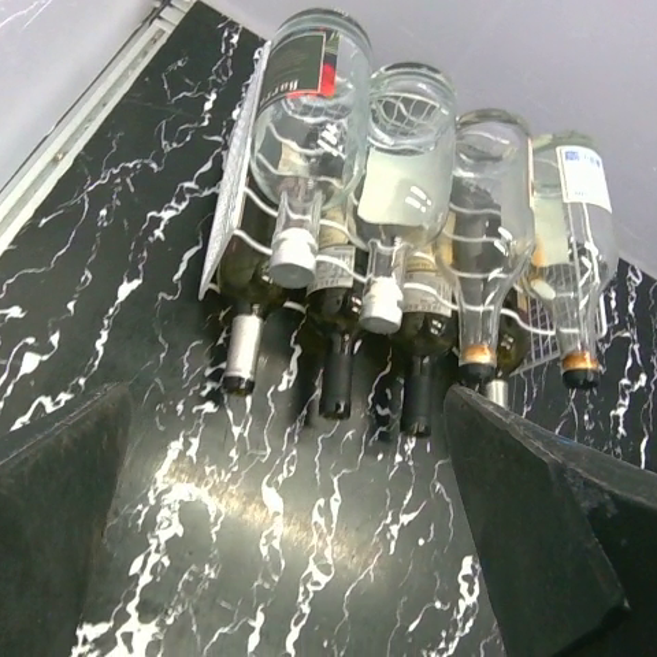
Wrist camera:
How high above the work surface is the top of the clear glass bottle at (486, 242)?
18.8 cm
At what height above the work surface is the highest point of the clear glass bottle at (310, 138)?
21.5 cm
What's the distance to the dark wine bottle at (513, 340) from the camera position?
55.1 cm
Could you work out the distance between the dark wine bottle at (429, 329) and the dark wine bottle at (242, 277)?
19.1 cm
